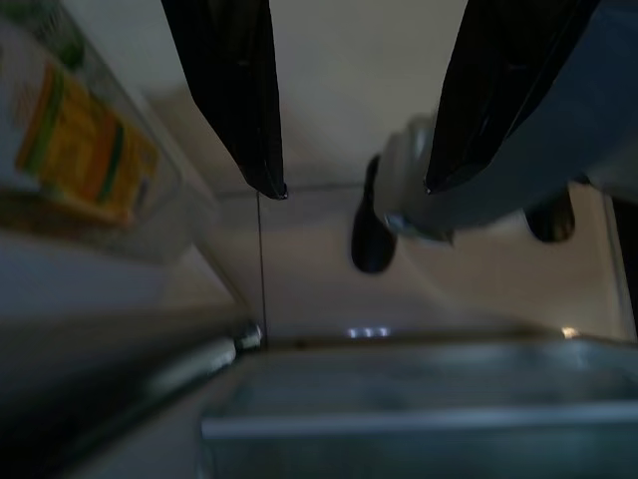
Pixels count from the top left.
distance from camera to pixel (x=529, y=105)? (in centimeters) Approximately 7.4 cm.
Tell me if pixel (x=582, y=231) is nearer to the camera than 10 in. nope
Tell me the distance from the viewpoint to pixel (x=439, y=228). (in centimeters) About 32.2 cm.
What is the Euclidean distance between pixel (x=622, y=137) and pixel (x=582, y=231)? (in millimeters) Close to 523 mm.
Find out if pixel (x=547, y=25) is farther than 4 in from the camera nope
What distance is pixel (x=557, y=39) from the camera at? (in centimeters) Roughly 6.5 cm from the viewpoint.
